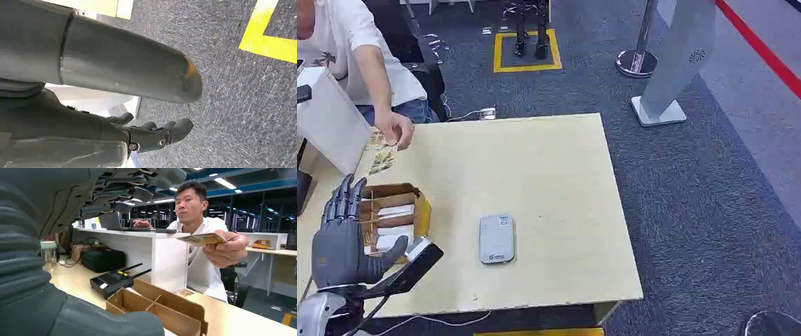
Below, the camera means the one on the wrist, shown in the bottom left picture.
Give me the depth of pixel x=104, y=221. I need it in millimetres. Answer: 787 millimetres from the camera.
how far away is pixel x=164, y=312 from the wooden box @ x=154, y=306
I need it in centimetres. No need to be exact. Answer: Looks like 2 centimetres.
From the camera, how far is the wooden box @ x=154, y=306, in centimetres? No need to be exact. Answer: 30 centimetres or so.
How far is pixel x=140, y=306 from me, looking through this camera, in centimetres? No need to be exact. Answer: 33 centimetres or so.
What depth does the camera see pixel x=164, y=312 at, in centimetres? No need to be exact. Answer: 29 centimetres, roughly.
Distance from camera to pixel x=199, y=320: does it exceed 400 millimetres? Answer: No
